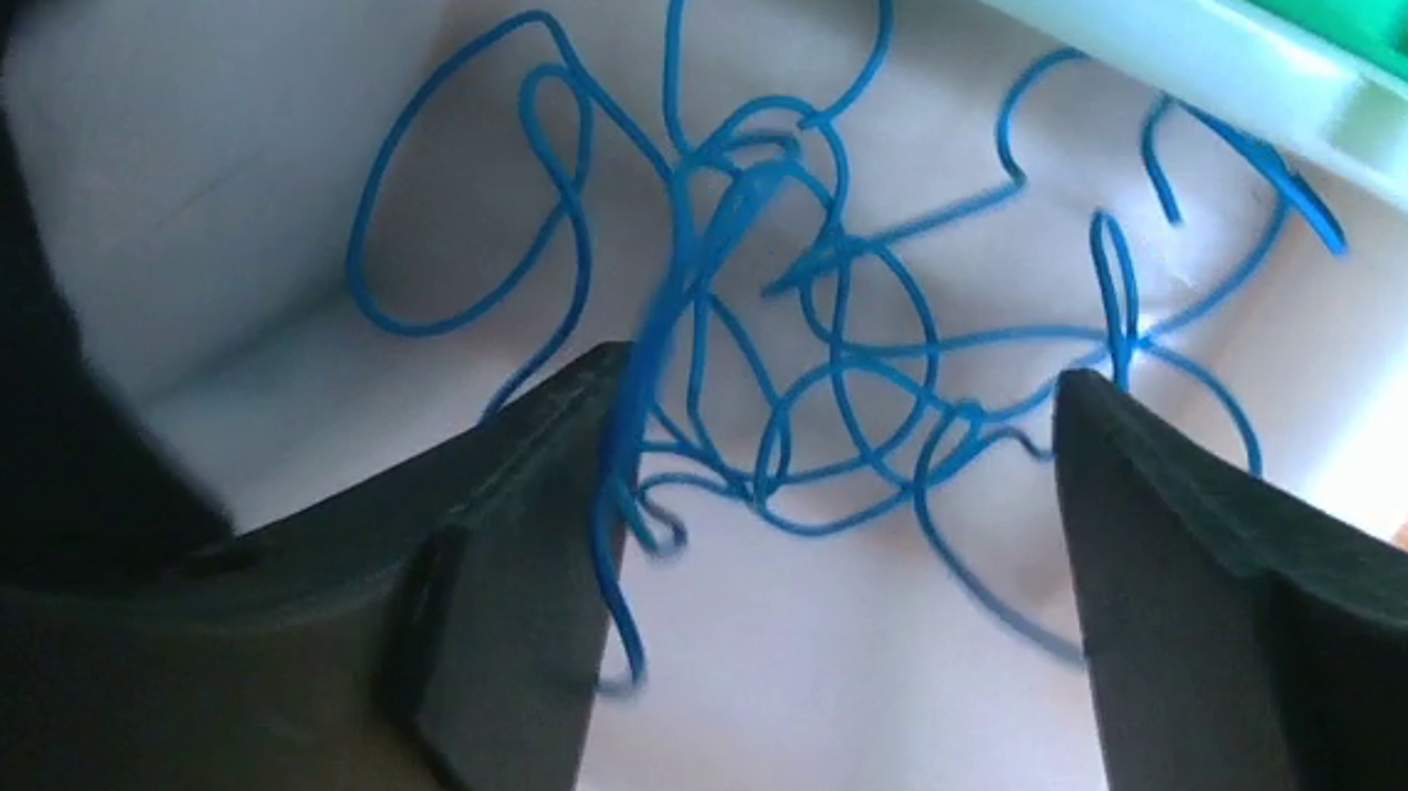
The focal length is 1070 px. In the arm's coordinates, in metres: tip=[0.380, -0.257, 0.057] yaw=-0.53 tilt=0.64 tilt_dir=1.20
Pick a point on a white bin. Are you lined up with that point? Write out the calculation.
White bin: pixel (742, 735)
Going straight down, the gripper lands at: (874, 304)
Gap right in the image: about -0.026 m
Gap up in the image: about -0.096 m
Image right, in the arm's axes = (cos(yaw), sin(yaw)) = (cos(-0.53), sin(-0.53)) = (0.863, -0.506)
Image up, in the arm's axes = (-sin(yaw), cos(yaw)) = (0.506, 0.863)
Move = gap right * image right + gap up * image up = -0.026 * (0.863, -0.506) + (-0.096) * (0.506, 0.863) = (-0.071, -0.070) m
Target = tip + move = (0.380, -0.257) + (-0.071, -0.070) = (0.309, -0.327) m
Distance to move = sqrt((-0.071)^2 + (-0.070)^2) = 0.100 m
Lined up (within 0.02 m)? 0.100 >= 0.02, so no
